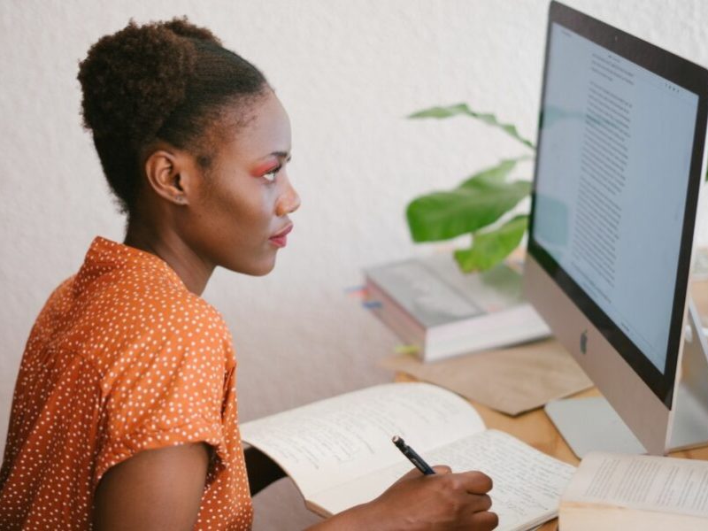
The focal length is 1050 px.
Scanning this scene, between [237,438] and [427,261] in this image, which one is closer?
[237,438]

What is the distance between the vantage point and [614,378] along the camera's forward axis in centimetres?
113

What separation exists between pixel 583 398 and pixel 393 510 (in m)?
0.43

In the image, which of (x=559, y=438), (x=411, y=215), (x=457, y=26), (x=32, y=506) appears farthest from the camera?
(x=457, y=26)

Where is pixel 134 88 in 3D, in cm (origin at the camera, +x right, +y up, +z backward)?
(-20, 16, -97)

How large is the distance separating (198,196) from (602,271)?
1.46ft

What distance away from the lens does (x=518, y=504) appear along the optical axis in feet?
3.41

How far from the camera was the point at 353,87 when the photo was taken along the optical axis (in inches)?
70.9

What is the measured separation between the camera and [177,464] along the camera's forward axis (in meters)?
0.86

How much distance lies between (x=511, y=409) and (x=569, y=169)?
297 millimetres

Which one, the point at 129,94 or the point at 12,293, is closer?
the point at 129,94

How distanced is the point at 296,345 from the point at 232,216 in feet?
3.19

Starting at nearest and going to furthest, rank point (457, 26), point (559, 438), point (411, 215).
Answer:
point (559, 438)
point (411, 215)
point (457, 26)

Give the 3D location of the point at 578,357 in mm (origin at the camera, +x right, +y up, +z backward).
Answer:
(263, -108, -1238)

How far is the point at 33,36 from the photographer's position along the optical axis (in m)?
1.70

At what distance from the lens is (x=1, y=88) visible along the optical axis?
1728 mm

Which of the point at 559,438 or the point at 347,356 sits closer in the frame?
the point at 559,438

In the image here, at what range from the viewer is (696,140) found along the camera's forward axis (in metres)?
0.92

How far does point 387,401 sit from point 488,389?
0.15 m

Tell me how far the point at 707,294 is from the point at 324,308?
0.70 metres

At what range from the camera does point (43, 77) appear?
5.68 ft

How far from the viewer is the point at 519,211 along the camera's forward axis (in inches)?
73.7

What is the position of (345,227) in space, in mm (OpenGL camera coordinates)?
(-15, 68, -1899)
